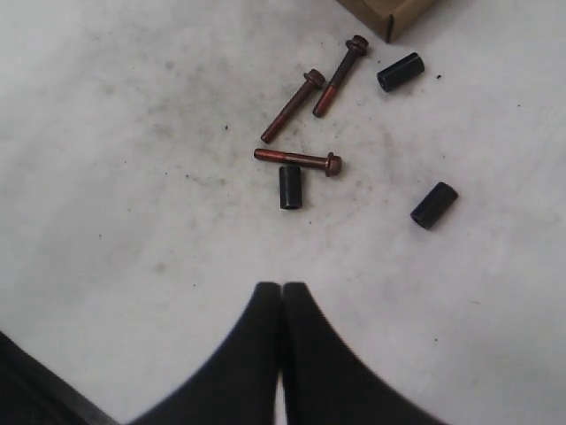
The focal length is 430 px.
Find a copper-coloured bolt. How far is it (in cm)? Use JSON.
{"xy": [331, 164], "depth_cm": 33.9}
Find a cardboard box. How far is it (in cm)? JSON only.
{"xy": [387, 17], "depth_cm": 33.4}
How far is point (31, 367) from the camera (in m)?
0.37
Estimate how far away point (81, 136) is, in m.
0.41
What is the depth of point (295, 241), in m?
0.35
